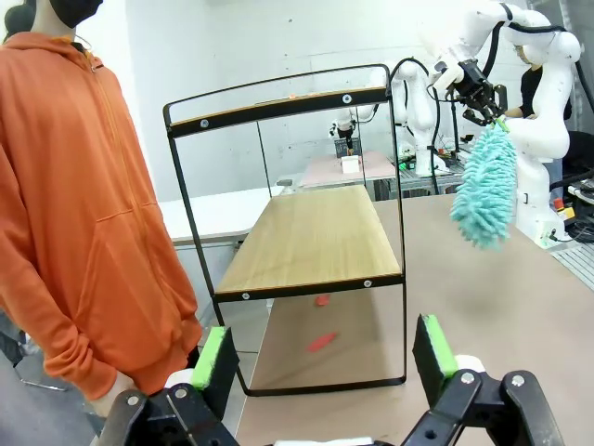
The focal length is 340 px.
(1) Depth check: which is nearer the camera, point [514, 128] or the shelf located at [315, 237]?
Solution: the shelf located at [315, 237]
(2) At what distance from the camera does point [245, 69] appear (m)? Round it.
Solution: Around 3.29 meters.
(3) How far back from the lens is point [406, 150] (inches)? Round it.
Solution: Close to 94 inches.
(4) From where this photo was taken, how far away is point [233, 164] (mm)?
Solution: 3567 millimeters from the camera.
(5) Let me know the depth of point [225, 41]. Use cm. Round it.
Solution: Around 319 centimeters.
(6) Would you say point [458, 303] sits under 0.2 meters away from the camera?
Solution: Nope.
